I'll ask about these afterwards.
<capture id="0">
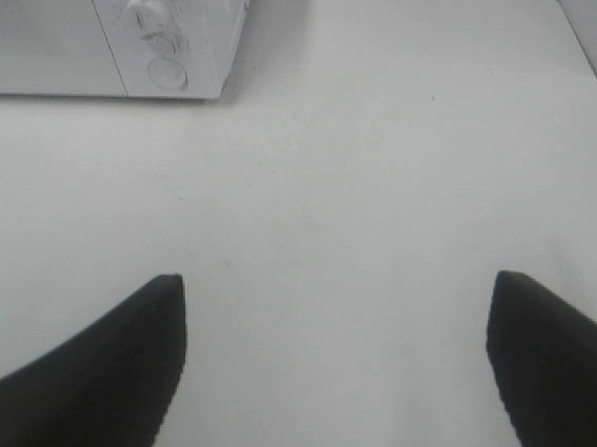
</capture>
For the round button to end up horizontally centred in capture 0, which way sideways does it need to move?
right

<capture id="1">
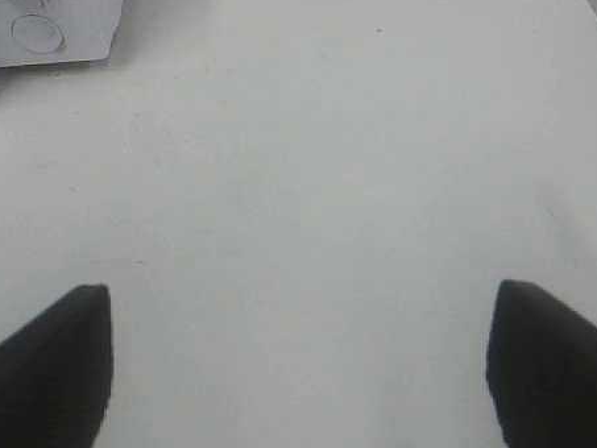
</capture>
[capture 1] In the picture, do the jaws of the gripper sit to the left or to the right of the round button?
right

